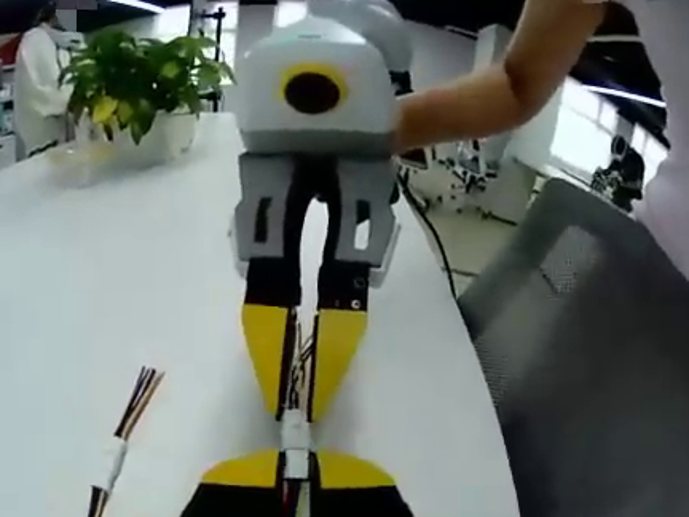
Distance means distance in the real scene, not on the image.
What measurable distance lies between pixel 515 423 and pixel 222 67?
801 millimetres

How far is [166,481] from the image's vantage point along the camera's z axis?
13.2cm

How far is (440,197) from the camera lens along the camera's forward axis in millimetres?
3395

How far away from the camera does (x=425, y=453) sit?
18.1cm

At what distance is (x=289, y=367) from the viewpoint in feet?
0.459

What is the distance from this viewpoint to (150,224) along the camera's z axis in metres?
0.389

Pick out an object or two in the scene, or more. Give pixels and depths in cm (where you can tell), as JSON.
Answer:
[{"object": "plant", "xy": [136, 66], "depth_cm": 47.8}, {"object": "table", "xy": [2, 299]}, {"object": "chair", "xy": [624, 393]}]

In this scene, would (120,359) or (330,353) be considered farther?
(120,359)

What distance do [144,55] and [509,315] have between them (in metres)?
0.724

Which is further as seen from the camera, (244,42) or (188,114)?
(244,42)

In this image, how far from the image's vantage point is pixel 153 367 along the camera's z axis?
0.198m

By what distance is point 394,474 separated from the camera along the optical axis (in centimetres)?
16.6

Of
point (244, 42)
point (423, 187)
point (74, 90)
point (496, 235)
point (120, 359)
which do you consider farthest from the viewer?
point (244, 42)

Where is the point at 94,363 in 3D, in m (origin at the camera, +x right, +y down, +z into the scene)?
(-0.180, 0.073, 0.186)

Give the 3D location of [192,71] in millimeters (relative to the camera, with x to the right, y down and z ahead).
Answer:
(-297, -400, 567)

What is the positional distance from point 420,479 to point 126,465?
172 mm

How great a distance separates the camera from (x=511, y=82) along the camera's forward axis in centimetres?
30.5

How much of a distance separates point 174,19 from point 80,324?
6.107m
